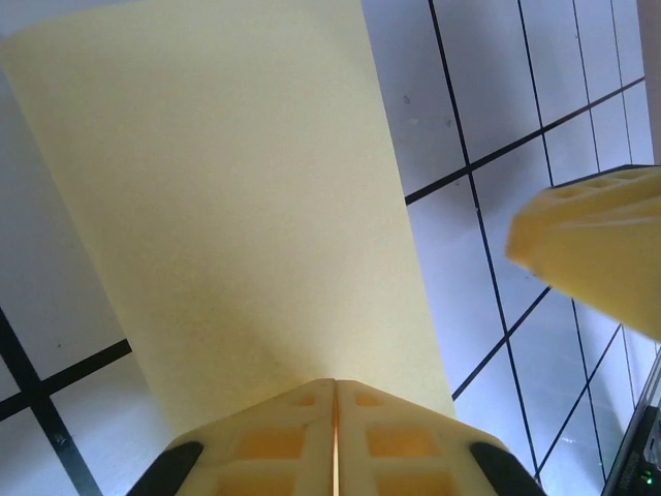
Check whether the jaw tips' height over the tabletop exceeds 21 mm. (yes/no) Yes
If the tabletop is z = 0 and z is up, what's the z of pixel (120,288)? Around 0 mm
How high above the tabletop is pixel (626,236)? Around 85 mm
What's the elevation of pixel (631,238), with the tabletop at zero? Around 86 mm
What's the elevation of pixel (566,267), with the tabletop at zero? Around 71 mm
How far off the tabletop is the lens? Around 115 mm
